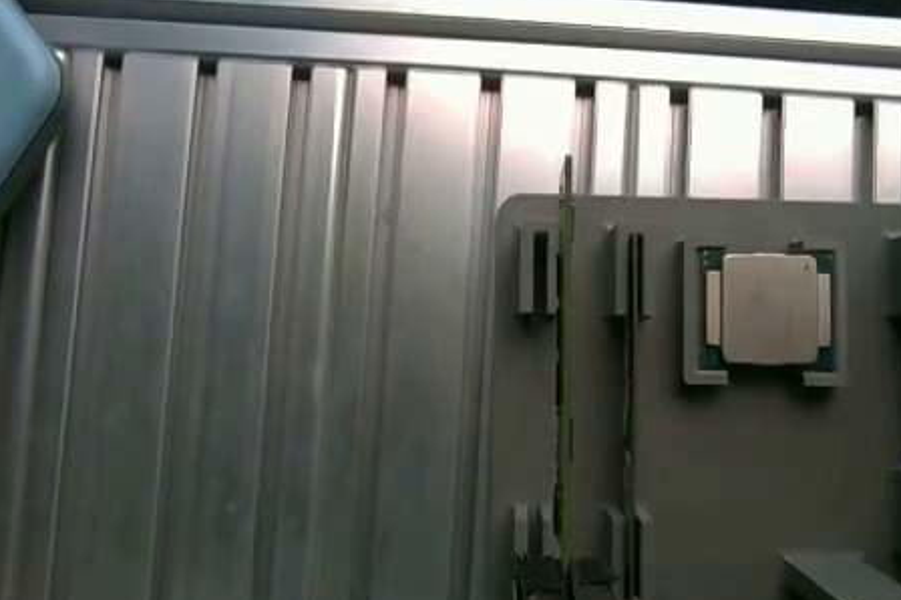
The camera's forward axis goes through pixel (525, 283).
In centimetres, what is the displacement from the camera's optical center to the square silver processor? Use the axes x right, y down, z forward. (9.5, 0.8, 30.6)
